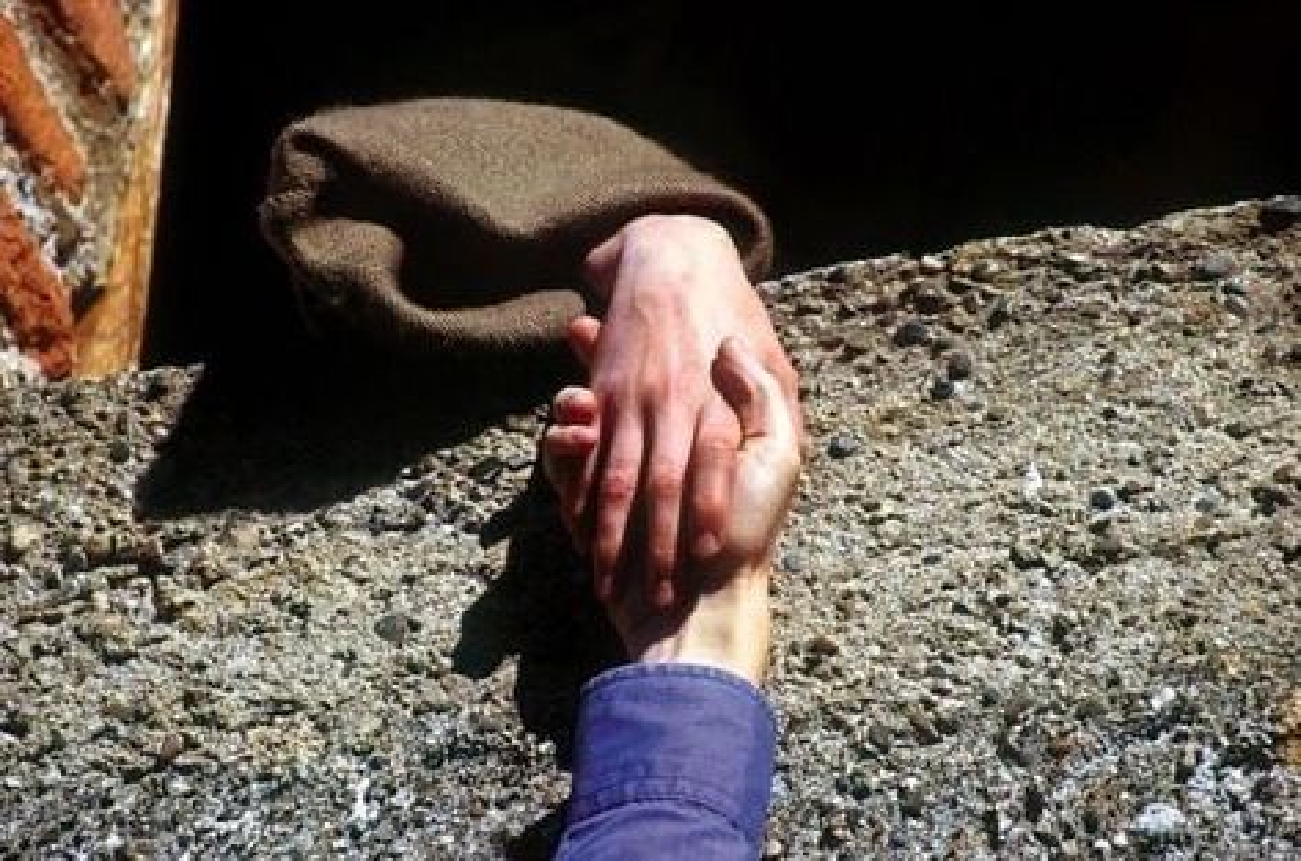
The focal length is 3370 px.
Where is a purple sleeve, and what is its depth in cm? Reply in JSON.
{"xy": [669, 766], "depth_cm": 160.0}
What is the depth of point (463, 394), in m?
1.831
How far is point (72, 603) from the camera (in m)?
1.766
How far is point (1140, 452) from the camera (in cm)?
170.8
